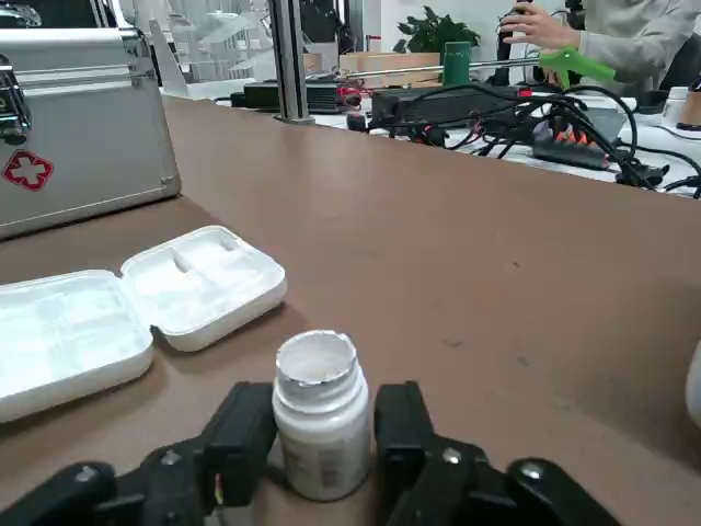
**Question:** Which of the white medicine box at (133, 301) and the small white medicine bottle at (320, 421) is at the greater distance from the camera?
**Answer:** the white medicine box

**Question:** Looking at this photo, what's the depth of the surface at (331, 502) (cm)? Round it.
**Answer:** roughly 15 cm

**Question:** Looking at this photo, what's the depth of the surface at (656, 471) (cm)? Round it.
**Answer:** roughly 16 cm

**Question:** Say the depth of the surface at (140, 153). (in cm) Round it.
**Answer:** roughly 40 cm

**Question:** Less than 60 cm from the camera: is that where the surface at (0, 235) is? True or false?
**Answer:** true

